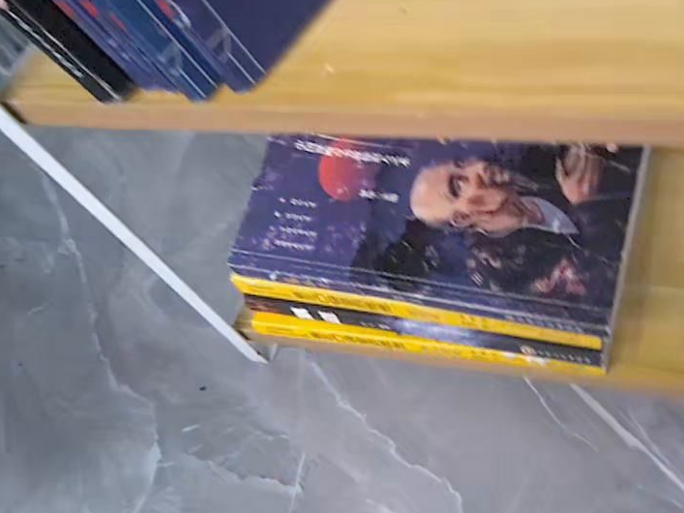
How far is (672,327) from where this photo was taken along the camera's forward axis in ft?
1.023

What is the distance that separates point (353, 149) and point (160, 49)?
0.150m

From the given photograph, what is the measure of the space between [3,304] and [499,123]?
481 millimetres

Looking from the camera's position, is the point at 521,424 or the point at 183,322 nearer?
the point at 521,424

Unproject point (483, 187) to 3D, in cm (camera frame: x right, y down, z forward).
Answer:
(7.6, -3.4, 33.7)

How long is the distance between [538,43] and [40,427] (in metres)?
0.418

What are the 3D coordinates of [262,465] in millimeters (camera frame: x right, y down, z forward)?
(-42, 118, 407)

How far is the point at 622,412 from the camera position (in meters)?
0.337

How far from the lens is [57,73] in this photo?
30.4 cm

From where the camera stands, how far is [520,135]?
0.670ft

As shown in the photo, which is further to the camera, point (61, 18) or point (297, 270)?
point (297, 270)

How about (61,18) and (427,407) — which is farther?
(427,407)

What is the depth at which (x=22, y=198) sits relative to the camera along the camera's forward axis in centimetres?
64.8

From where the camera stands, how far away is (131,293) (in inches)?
21.00

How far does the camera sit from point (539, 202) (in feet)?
1.047

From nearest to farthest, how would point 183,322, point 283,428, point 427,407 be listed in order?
1. point 427,407
2. point 283,428
3. point 183,322

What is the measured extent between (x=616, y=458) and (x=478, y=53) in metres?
0.221

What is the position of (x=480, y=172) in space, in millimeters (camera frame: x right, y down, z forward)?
(76, -41, 341)

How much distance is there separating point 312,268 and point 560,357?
136mm

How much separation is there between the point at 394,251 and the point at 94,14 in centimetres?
15.8

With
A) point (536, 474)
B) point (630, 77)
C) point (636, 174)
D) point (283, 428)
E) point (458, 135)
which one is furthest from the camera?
point (283, 428)

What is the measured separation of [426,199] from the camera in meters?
0.347

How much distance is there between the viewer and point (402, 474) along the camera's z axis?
1.206 ft
